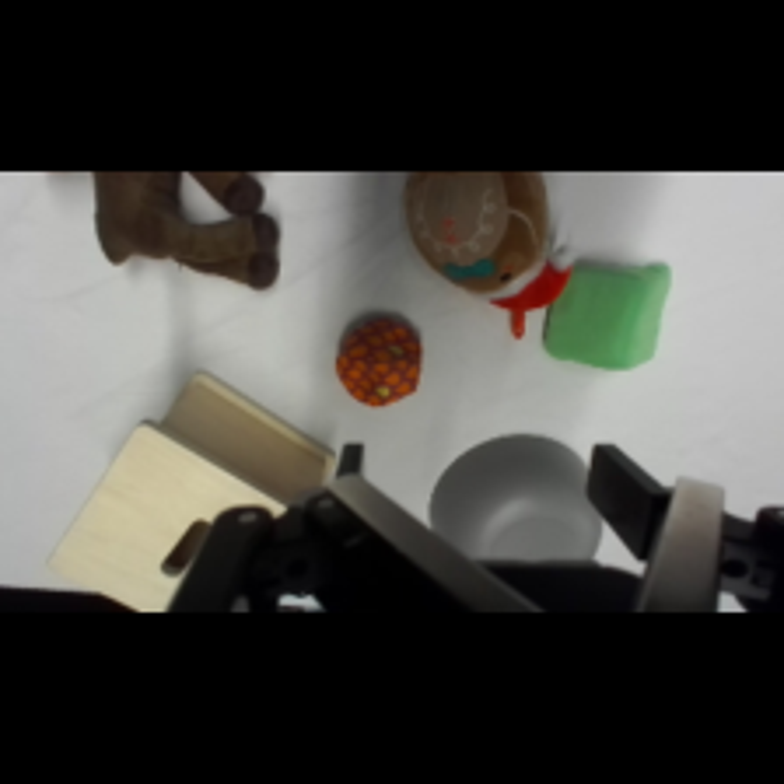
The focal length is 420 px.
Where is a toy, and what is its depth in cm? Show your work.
Pixel: (379, 362)
Opposite edges: (337, 362), (421, 362)
Apparent size = 421 - 337 = 84 px
Physical size: about 6.8 cm
Distance = focal length * physical size / apparent size = 420 * 6.8 / 84 = 34.0 cm
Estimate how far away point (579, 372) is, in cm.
39.4
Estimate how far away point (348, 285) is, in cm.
35.5
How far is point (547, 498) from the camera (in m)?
0.410
